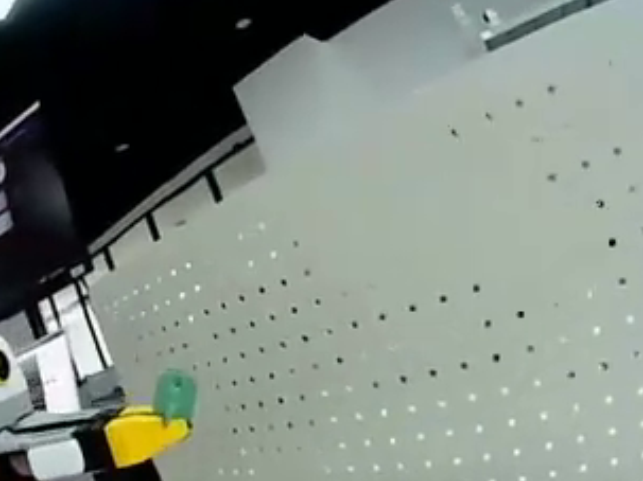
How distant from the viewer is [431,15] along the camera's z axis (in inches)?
104.16

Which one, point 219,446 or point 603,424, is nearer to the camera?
point 603,424

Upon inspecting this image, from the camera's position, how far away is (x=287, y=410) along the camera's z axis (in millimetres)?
399

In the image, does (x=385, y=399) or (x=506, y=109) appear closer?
(x=506, y=109)

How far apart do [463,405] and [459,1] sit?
2.894m

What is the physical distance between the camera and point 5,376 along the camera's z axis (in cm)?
23.3

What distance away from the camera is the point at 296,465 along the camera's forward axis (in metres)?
0.401

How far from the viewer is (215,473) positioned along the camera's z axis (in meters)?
0.466

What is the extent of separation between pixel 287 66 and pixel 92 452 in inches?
124.47

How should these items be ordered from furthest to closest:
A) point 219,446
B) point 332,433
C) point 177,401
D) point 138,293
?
point 138,293
point 219,446
point 332,433
point 177,401

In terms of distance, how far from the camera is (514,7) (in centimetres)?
234.9

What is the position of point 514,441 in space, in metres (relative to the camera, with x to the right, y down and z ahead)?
(0.153, 0.144, 0.294)

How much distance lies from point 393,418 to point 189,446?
0.908ft

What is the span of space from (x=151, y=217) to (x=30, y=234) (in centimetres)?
401.3

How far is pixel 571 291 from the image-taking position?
0.268 metres

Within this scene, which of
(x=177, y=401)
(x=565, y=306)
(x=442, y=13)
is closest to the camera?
(x=177, y=401)

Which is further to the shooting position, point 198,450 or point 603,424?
point 198,450

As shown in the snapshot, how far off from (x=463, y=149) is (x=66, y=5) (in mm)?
2691

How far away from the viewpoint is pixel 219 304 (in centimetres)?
42.4

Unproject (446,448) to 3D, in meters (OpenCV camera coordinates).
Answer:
(0.107, 0.160, 0.323)

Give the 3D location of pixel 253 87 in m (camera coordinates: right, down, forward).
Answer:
(-0.463, -1.141, 3.182)

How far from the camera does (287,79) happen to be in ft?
10.027

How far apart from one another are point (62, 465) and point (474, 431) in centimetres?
28.9
